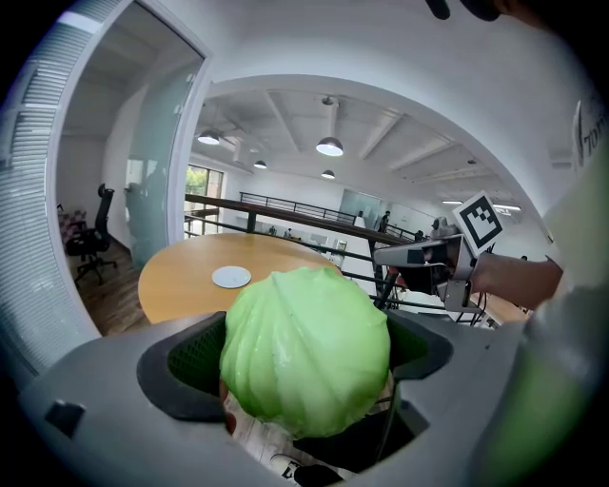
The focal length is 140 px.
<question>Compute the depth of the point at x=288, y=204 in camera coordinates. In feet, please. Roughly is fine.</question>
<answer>21 feet.</answer>
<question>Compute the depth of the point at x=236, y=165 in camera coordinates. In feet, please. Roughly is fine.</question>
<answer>17 feet.</answer>
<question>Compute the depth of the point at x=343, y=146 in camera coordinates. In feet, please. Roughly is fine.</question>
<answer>16 feet.</answer>
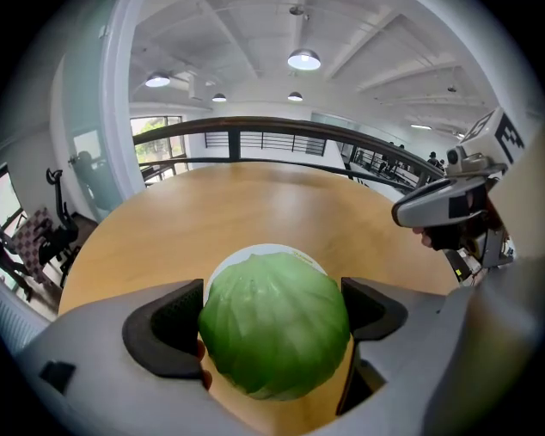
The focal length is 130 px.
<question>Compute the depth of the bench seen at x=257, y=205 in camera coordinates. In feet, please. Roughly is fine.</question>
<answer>1 foot.</answer>
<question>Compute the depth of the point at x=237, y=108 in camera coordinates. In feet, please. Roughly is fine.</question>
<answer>14 feet.</answer>
